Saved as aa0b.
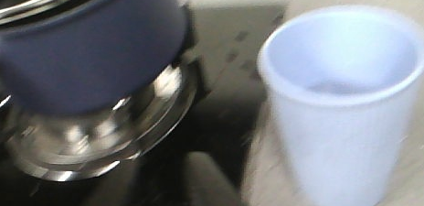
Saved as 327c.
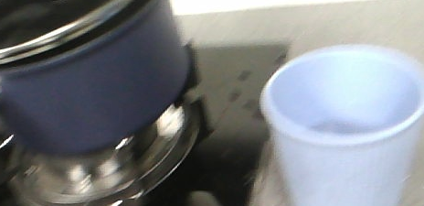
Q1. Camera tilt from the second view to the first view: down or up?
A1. down

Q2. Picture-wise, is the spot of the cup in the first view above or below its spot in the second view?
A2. above

